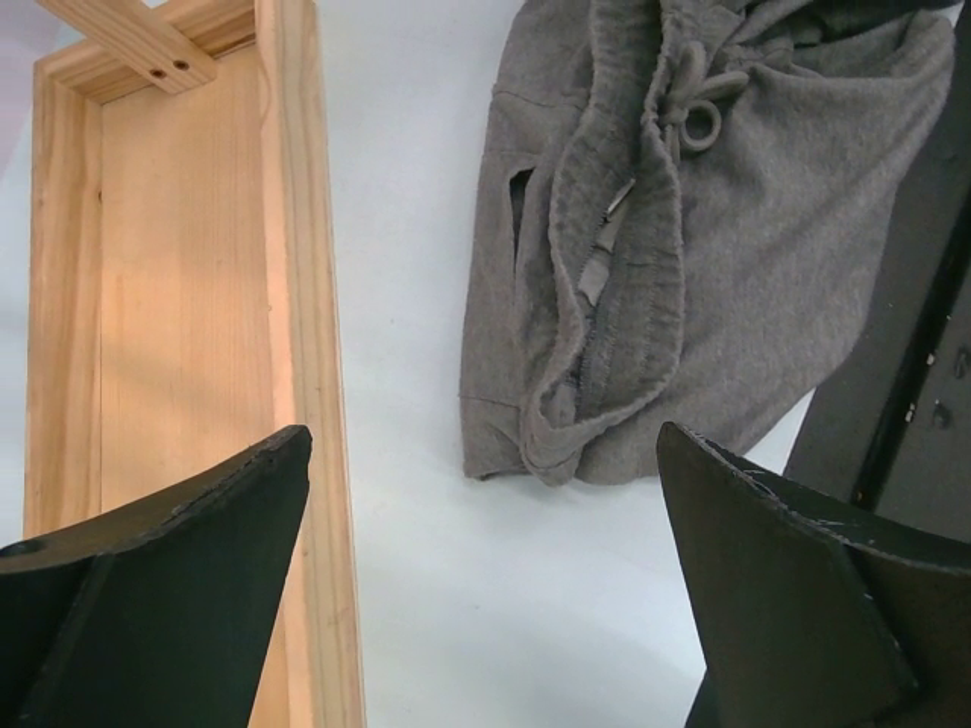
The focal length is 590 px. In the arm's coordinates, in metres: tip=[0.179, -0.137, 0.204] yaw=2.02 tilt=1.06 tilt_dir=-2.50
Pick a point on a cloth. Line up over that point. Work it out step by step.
Cloth: at (733, 140)
Spot straight below the gripper: (587, 446)
Error right in the picture ~ 0.076 m
Error up in the picture ~ 0.153 m
Picture right, in the arm's axes = (cos(yaw), sin(yaw)) = (cos(2.02), sin(2.02)) = (-0.434, 0.901)
Picture up, in the arm's axes = (-sin(yaw), cos(yaw)) = (-0.901, -0.434)
Move = error right * picture right + error up * picture up = 0.076 * (-0.434, 0.901) + 0.153 * (-0.901, -0.434) = (-0.171, 0.002) m
Goal = tip + move = (0.179, -0.137) + (-0.171, 0.002) = (0.008, -0.135) m
Length of the move = sqrt((-0.171)**2 + 0.002**2) = 0.171 m
Already lined up (within 0.02 m)? 0.171 >= 0.02, so no
